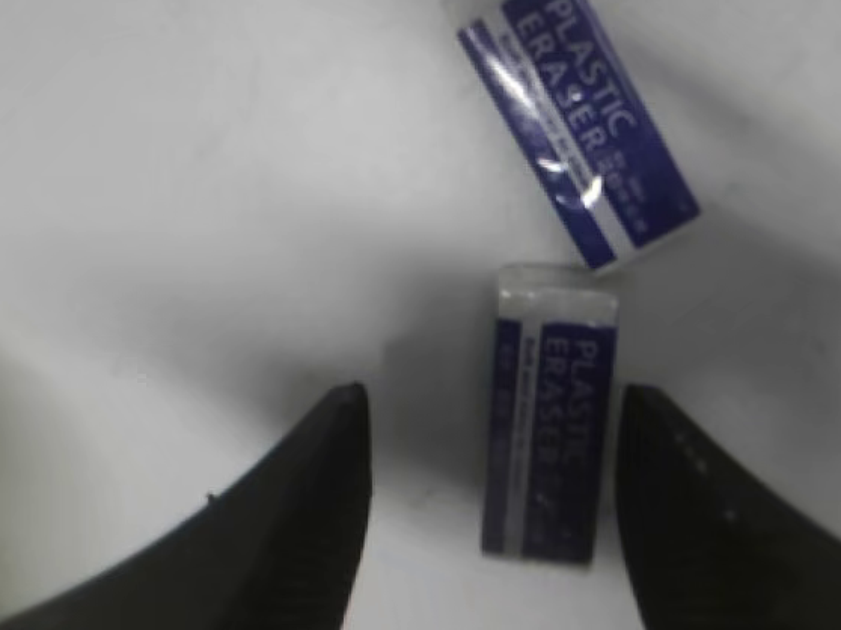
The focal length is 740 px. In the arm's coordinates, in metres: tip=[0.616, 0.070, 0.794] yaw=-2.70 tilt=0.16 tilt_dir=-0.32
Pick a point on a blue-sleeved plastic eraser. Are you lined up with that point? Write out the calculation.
Blue-sleeved plastic eraser: pixel (550, 427)
Spot straight below the gripper: (495, 438)
Error right in the image: about 0.009 m
Error up in the image: about 0.002 m
Image right, in the arm's axes = (cos(yaw), sin(yaw)) = (cos(-2.70), sin(-2.70)) = (-0.904, -0.427)
Image up, in the arm's axes = (-sin(yaw), cos(yaw)) = (0.427, -0.904)
Move = error right * image right + error up * image up = 0.009 * (-0.904, -0.427) + 0.002 * (0.427, -0.904) = (-0.007, -0.006) m
Goal = tip + move = (0.616, 0.070) + (-0.007, -0.006) = (0.609, 0.064) m
Distance to move = sqrt((-0.007)^2 + (-0.006)^2) = 0.009 m
Lined up (within 0.02 m)? 0.009 < 0.02, so yes
